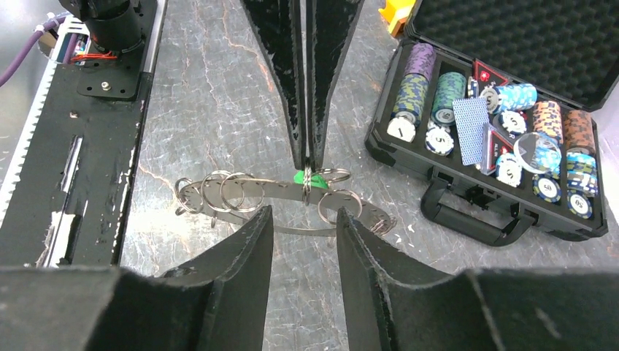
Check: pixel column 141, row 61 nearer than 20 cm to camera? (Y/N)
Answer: N
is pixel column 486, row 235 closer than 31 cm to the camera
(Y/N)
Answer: N
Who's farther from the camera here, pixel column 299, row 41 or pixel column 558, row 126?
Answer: pixel column 558, row 126
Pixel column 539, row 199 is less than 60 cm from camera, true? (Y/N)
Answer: Y
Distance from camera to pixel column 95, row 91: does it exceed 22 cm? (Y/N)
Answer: Y
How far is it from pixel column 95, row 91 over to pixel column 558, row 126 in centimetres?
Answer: about 62.9 cm
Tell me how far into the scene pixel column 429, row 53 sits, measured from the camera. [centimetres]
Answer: about 45.8 cm
